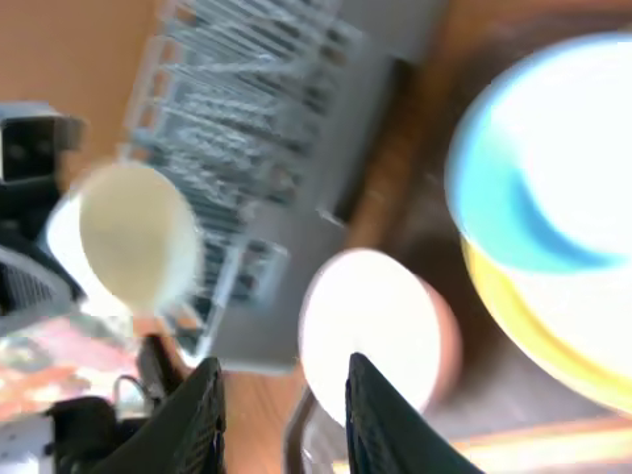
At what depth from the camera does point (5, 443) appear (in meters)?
0.418

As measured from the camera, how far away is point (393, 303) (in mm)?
300

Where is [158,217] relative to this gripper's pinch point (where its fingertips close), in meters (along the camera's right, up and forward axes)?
(-0.073, 0.044, 0.122)

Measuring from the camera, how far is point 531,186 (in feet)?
0.878

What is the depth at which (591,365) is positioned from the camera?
22.9 cm

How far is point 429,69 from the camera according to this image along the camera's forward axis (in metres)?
0.360

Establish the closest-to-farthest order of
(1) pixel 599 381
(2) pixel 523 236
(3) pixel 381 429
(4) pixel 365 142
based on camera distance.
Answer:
(3) pixel 381 429 < (1) pixel 599 381 < (2) pixel 523 236 < (4) pixel 365 142

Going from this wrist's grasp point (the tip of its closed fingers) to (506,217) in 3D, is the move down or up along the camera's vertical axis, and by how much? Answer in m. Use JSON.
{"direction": "up", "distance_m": 0.046}

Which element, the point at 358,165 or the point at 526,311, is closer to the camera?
the point at 526,311

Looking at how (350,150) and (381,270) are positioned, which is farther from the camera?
(350,150)

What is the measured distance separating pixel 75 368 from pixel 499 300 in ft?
3.933

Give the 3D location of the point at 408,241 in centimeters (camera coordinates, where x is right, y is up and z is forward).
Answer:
(7.2, -0.4, 34.2)

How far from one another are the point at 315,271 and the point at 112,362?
3.375 feet

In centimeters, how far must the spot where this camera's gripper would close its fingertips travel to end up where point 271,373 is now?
34.2

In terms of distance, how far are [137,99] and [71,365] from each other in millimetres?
816

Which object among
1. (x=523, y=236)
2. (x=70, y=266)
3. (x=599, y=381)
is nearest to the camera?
(x=70, y=266)

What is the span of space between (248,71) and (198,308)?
0.937 feet

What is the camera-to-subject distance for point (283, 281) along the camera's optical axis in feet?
1.240

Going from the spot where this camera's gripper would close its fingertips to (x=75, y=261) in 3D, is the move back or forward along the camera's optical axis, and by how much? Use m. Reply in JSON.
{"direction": "forward", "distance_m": 0.098}

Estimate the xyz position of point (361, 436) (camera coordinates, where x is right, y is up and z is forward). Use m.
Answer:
(0.008, -0.037, 0.079)

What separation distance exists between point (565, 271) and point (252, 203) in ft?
0.704

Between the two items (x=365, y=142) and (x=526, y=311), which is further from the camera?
(x=365, y=142)

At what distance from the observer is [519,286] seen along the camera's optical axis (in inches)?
10.54

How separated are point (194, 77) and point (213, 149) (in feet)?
0.349

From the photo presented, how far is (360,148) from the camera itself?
1.236 feet

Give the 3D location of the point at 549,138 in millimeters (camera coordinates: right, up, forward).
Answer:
(135, 57, 260)

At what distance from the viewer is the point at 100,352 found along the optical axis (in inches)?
45.29
